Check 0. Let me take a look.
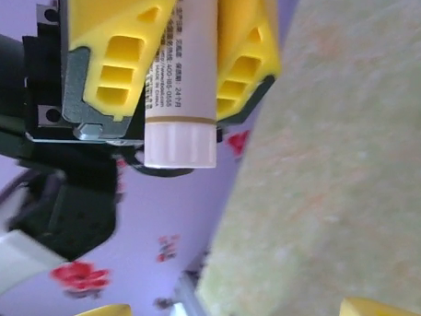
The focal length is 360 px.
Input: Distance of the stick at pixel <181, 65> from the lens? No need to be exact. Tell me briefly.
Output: I'd estimate 116 millimeters.
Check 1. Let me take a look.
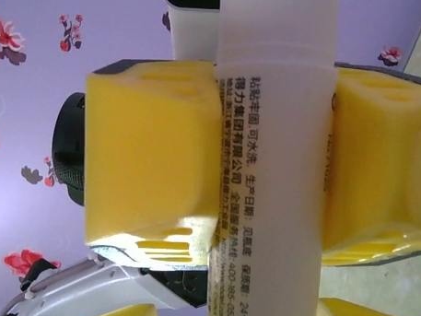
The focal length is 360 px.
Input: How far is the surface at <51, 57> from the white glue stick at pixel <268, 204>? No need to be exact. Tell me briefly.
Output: It comes to 717 millimeters.
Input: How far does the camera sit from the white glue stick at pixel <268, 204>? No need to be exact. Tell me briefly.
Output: The white glue stick at pixel <268, 204> sits about 62 millimeters away.
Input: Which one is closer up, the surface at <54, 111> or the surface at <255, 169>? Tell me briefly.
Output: I'd say the surface at <255, 169>.
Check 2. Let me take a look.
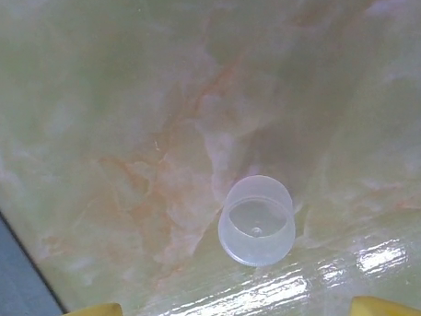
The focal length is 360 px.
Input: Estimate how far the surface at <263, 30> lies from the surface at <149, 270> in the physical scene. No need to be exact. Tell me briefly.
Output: It's about 105 millimeters.
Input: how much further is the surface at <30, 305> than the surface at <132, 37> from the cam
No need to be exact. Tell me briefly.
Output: That's about 31 millimeters.
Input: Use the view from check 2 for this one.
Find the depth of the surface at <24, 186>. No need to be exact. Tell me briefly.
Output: The depth is 153 millimeters.
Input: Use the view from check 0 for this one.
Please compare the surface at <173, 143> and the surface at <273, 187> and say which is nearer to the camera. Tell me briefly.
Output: The surface at <173, 143>, it seems.
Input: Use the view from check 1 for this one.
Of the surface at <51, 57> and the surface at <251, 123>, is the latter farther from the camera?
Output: no
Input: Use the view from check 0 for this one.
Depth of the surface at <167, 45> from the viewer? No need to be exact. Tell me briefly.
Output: 116 millimeters, roughly.
